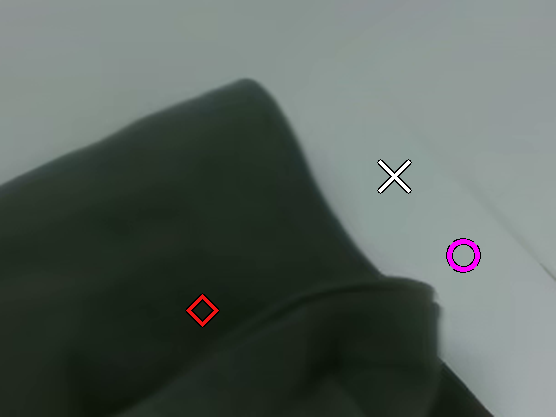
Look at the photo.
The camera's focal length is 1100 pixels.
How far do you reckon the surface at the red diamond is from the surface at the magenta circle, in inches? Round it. About 4 inches
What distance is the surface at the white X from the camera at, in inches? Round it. About 15 inches
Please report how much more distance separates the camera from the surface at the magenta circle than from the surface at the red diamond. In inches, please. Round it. About 2 inches
